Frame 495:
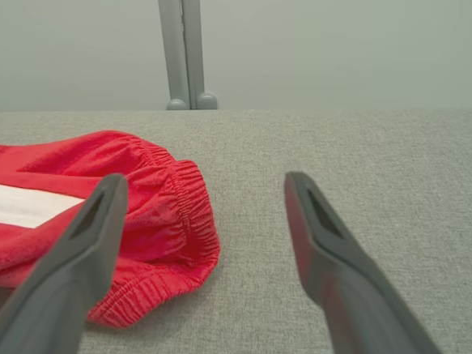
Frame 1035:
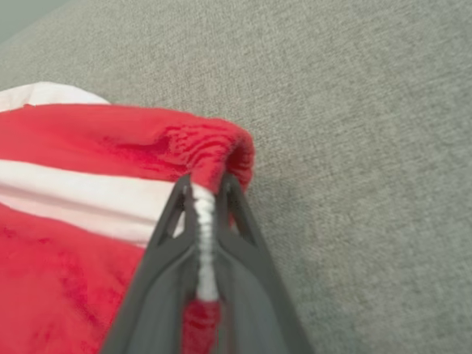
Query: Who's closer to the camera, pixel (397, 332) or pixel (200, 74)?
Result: pixel (397, 332)
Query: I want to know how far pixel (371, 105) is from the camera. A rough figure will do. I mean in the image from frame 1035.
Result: 0.12 metres
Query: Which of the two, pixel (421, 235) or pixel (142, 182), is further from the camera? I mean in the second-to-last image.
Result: pixel (421, 235)
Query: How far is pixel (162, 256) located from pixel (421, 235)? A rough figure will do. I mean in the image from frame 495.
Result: 0.16 metres
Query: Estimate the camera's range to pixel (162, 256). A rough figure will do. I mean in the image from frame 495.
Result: 0.22 metres
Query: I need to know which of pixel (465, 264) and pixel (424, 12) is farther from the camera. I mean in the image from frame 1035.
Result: pixel (424, 12)
